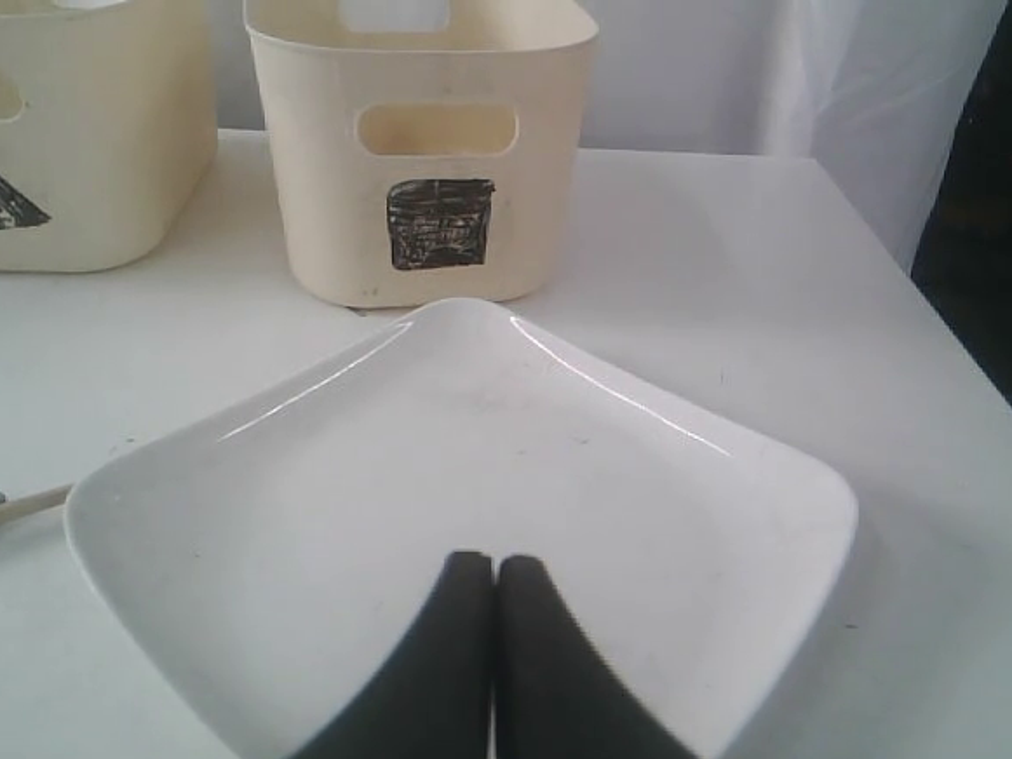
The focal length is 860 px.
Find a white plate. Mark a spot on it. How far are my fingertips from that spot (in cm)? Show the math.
Where the fingertips would meet: at (490, 609), depth: about 12.0 cm
White plate: at (265, 547), depth: about 34.8 cm
Ahead = object depth - fingertip depth = 34.8 - 12.0 = 22.8 cm
Right of the fingertips: about -9.2 cm
Down from the fingertips: about 3.5 cm
Total distance = sqrt(ahead^2 + right^2 + down^2) = sqrt(22.8^2 + (-9.2)^2 + 3.5^2) = 24.8 cm
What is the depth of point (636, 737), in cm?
7.4
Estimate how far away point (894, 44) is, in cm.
79.2
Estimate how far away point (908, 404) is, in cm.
45.4
